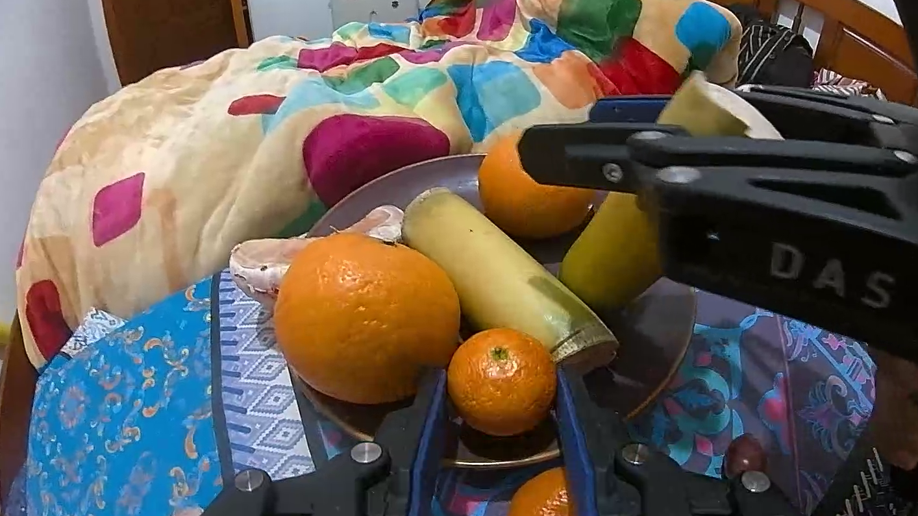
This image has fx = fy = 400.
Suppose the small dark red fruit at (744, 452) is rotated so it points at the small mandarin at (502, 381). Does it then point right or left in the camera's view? left
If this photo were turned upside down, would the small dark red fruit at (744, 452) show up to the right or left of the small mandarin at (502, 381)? left
